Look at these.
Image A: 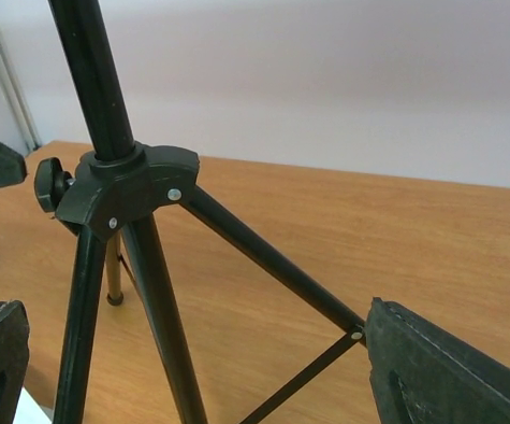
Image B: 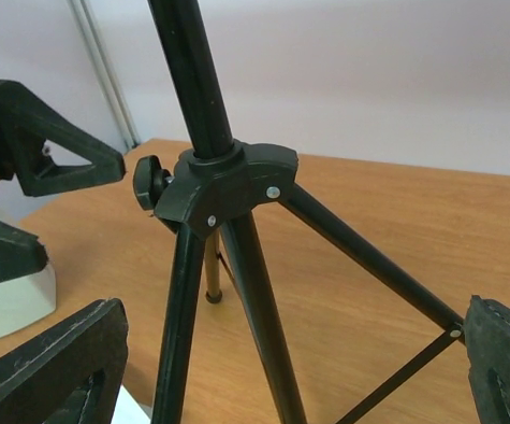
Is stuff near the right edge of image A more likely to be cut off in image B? yes
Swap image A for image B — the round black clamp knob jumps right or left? right
